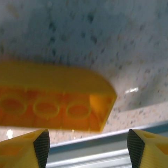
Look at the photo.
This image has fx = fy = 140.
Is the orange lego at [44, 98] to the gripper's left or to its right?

left

